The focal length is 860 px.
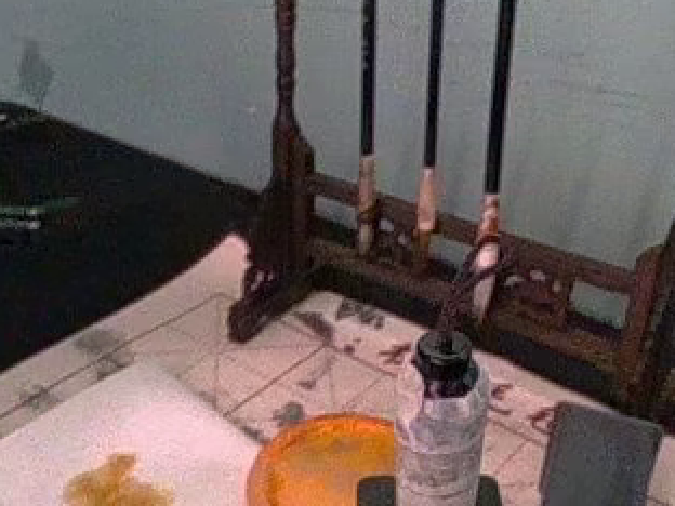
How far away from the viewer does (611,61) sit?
0.515 meters

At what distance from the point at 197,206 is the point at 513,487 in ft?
1.331

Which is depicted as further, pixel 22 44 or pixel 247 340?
pixel 22 44

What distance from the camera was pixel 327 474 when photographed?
44.0cm

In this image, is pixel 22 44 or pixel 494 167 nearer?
pixel 494 167

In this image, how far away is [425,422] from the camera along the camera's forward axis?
4.79 inches

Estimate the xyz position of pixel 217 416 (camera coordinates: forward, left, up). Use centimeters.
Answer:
(50.0, 6.9, -9.4)

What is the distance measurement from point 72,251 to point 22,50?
0.367 m

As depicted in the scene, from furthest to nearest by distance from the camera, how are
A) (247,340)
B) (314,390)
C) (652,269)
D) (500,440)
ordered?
1. (247,340)
2. (314,390)
3. (500,440)
4. (652,269)

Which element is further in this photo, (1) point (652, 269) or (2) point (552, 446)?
(1) point (652, 269)

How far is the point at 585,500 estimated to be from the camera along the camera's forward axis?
1.165ft

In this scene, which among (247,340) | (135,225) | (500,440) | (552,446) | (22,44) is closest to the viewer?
(552,446)

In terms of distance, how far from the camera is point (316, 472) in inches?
17.42

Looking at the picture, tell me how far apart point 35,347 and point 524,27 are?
15.10 inches

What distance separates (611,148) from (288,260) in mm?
224

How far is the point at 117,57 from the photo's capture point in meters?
0.841

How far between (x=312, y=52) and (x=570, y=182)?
0.764 feet

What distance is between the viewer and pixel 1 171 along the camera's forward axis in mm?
833

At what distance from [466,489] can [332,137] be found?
1.898 ft

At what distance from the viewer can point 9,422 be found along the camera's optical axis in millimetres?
506

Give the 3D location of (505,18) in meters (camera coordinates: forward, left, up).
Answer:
(0.406, -0.081, 0.114)

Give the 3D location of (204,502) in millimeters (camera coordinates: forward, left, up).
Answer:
(445, 68, -128)

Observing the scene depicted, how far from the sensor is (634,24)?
0.495 m
